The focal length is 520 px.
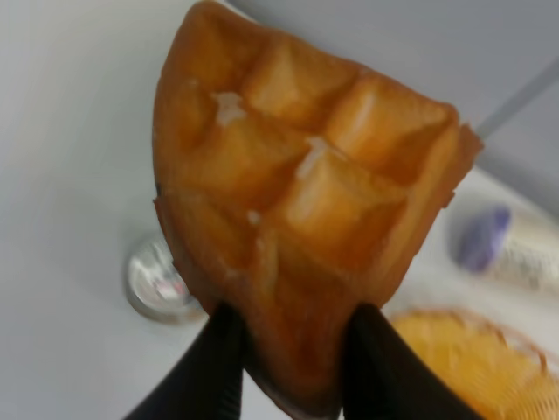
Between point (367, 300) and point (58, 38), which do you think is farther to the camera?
point (58, 38)

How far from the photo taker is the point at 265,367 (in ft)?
0.356

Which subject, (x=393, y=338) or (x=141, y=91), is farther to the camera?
(x=141, y=91)

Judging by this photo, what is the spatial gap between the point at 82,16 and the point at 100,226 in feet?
0.728

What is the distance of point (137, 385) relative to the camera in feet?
1.280

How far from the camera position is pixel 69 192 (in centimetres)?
44.7

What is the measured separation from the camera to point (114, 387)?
0.388m

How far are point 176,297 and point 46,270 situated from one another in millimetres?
104

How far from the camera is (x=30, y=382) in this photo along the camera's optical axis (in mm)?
389

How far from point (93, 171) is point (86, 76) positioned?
0.323 feet

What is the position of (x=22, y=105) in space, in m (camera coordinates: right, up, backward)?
(-0.231, 0.097, -0.480)

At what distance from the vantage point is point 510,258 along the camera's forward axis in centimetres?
43.5

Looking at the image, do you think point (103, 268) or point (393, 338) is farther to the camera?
point (103, 268)

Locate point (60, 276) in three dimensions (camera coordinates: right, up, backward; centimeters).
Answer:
(-17.1, -5.0, -41.8)

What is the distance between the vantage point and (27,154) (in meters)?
0.461

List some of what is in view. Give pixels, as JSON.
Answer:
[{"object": "bakery", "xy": [306, 210]}]

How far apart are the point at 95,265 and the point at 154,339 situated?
77 mm

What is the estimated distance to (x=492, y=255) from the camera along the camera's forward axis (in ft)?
1.441
